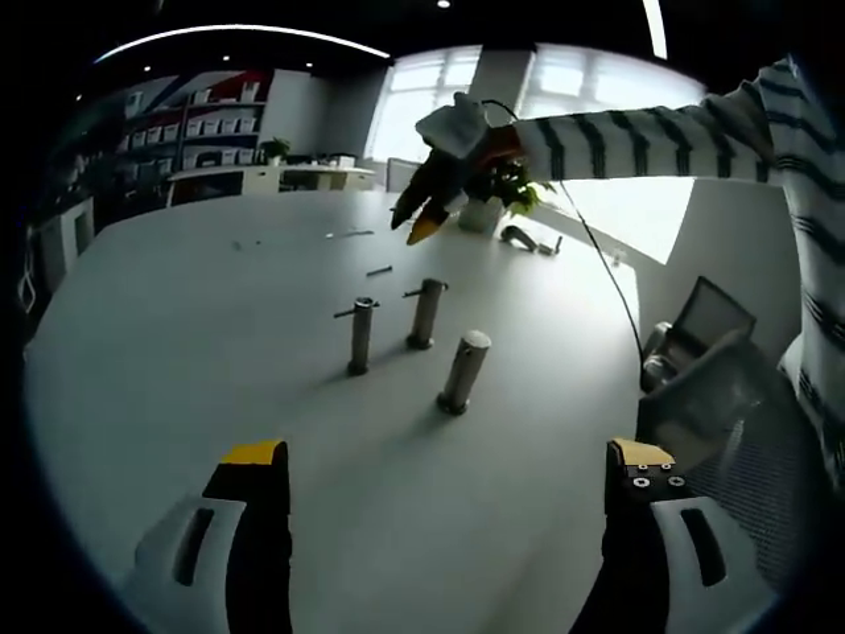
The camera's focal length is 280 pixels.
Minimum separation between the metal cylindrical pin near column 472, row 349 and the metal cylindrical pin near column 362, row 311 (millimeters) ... 61 millimeters
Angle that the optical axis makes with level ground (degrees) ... 30 deg
